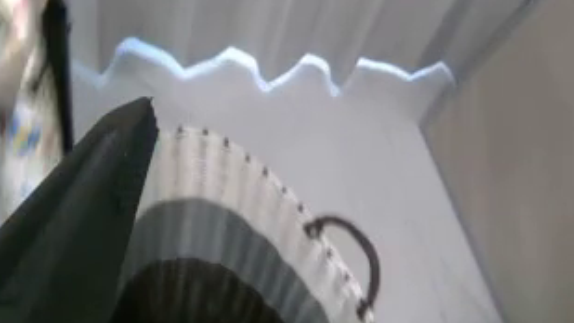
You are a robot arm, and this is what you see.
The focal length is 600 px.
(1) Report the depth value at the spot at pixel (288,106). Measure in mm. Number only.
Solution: 1494
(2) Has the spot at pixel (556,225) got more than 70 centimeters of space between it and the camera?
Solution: yes
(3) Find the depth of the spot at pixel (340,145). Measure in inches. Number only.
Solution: 58.0
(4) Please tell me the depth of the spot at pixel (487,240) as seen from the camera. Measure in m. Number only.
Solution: 1.359
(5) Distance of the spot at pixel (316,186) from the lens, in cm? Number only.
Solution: 139.3
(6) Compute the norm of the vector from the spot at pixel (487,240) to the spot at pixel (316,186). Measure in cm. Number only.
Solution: 41.4
